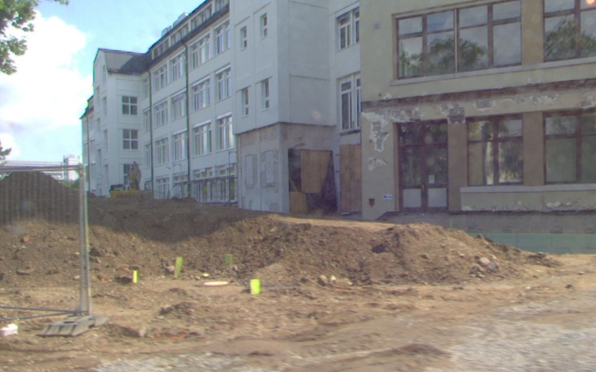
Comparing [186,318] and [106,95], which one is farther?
[106,95]

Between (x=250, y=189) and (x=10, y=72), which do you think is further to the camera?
(x=250, y=189)

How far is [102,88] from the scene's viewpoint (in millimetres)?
79662

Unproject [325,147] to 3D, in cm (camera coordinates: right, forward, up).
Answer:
(177, 3776, 230)

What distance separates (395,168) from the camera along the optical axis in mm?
24428

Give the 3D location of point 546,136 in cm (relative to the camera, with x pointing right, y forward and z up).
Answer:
(902, 2097, 174)

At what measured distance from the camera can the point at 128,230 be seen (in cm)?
1457

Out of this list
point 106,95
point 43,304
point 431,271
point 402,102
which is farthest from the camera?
point 106,95

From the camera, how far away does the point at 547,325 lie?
24.4 ft

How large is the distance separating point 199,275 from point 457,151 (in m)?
13.1

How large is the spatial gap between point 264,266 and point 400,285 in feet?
9.26

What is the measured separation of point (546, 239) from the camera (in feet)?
67.6

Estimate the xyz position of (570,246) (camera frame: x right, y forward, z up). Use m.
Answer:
(9.62, 20.14, -2.03)

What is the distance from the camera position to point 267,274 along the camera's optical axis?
12000 millimetres

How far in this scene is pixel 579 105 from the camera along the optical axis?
20.1 metres

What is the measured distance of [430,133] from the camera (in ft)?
94.2

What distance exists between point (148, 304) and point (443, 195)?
16106 mm

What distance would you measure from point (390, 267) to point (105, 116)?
232 feet

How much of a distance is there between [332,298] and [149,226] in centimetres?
651

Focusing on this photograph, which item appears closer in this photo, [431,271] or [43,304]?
[43,304]

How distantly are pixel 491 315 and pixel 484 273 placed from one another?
342cm

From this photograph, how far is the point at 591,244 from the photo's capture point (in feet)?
64.8

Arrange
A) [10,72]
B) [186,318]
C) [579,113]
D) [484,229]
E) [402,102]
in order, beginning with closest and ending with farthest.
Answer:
[186,318] < [10,72] < [579,113] < [484,229] < [402,102]
